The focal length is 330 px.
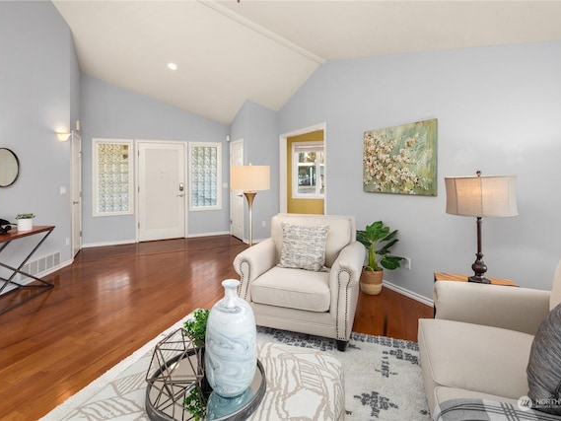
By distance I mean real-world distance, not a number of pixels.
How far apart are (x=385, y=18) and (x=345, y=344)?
2792mm

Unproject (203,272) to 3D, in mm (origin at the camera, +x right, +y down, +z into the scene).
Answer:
(-1007, 812, 4285)

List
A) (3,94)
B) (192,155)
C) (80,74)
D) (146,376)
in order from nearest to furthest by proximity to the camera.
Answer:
(146,376), (3,94), (80,74), (192,155)

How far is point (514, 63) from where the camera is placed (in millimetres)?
2611

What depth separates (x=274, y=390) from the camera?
4.12 feet

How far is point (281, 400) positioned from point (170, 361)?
20.2 inches

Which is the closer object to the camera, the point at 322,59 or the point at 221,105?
the point at 322,59

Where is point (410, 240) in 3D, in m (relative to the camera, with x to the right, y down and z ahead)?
(1.37, 0.31, 3.47)

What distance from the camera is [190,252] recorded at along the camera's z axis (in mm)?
5437

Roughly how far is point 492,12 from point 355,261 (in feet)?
6.85

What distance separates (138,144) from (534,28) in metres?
5.95

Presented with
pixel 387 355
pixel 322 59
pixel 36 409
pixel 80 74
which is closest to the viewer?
pixel 36 409

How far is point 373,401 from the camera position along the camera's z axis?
70.2 inches

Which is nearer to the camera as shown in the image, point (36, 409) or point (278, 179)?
point (36, 409)

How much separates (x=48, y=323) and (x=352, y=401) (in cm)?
252

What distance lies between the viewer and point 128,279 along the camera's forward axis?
156 inches

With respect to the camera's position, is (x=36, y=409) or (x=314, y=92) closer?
(x=36, y=409)

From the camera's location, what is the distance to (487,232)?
278cm

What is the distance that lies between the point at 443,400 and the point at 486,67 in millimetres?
2693

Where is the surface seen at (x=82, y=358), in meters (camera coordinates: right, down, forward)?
(-1.34, 1.00, 2.21)

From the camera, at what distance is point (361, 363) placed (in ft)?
7.06

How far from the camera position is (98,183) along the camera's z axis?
600cm

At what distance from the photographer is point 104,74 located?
221 inches
